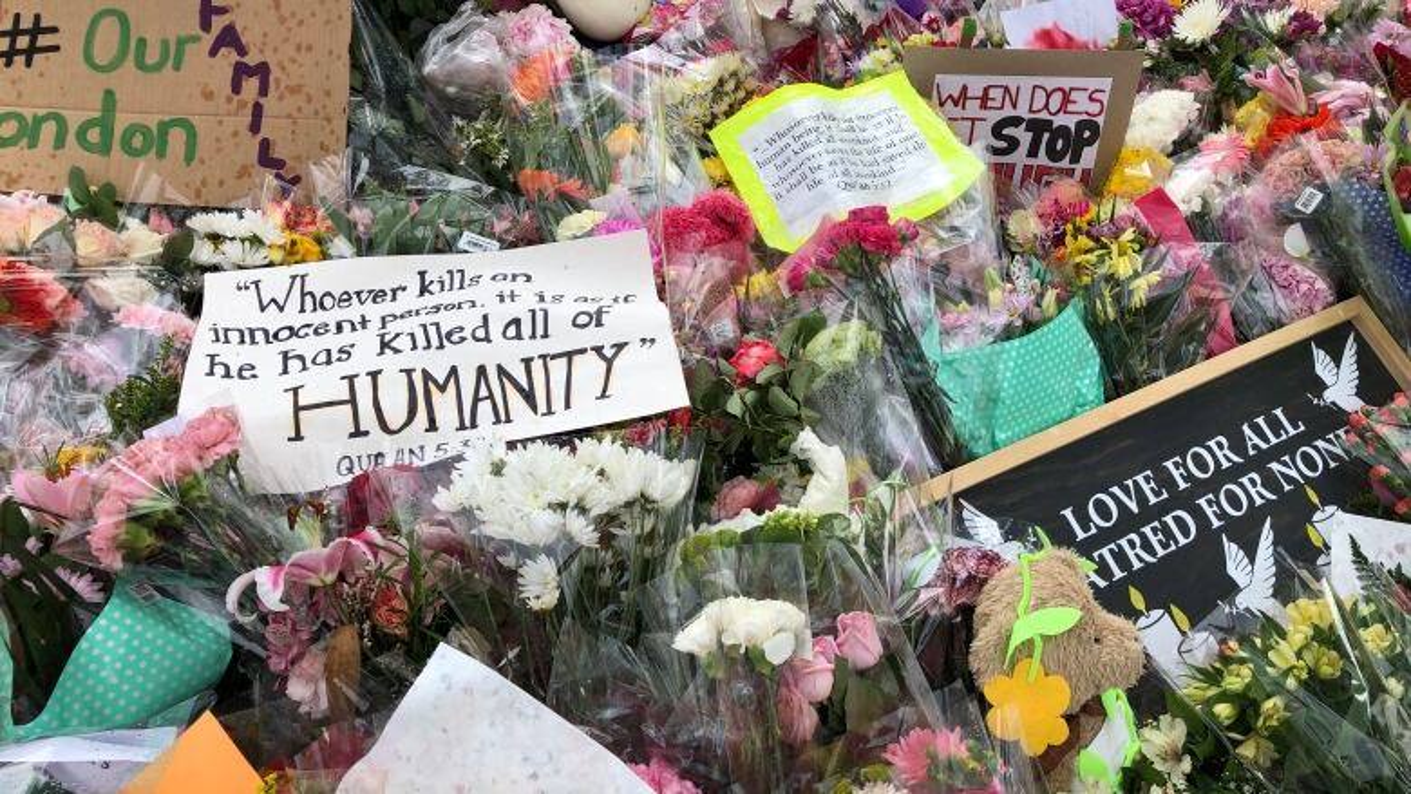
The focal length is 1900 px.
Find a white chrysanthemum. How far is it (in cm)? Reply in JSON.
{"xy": [748, 630], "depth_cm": 128.5}
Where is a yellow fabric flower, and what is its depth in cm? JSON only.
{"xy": [1028, 708], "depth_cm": 138.4}
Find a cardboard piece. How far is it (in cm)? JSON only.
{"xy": [429, 355], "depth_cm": 168.2}
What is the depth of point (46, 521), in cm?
147.2
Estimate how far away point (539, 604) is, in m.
1.354
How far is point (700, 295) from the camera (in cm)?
180.6
